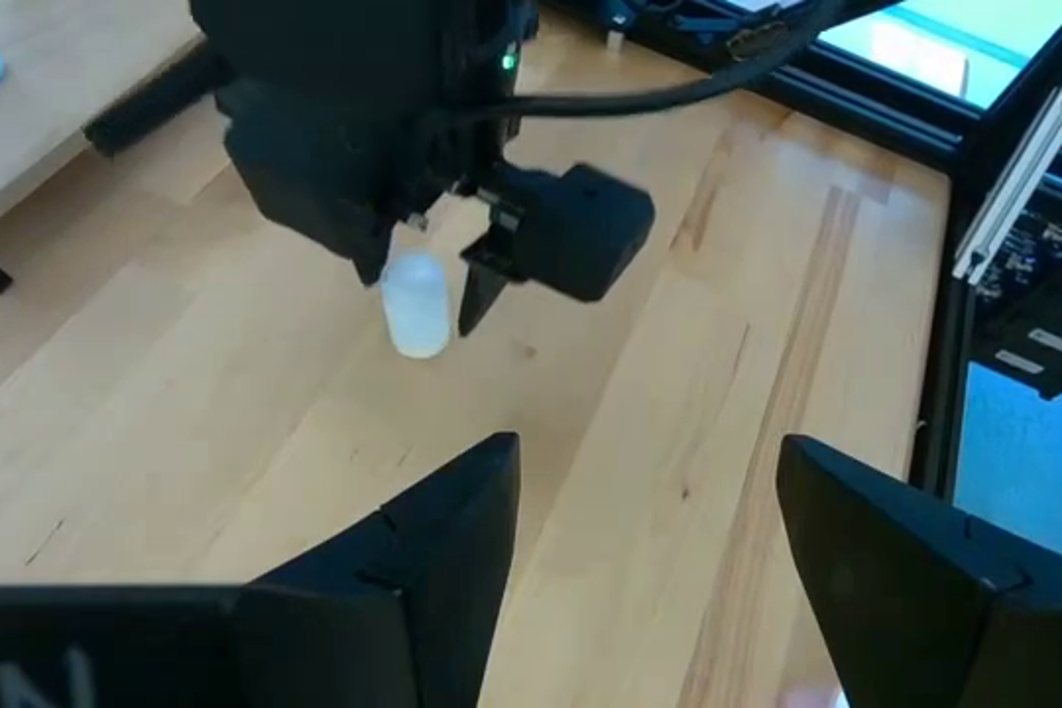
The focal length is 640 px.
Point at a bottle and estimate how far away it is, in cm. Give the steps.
Location: (413, 278)
Endpoints: (386, 310), (448, 300)
Size in pixels = √((448 − 386)² + (310 − 300)²) = 63 px
Physical size ≈ 3.2 cm
Distance = focal length × physical size / size in pixels = 640 × 3.2 / 63 = 32.5 cm
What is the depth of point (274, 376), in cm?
34.7
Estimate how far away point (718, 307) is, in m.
0.419
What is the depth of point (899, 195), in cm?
50.1
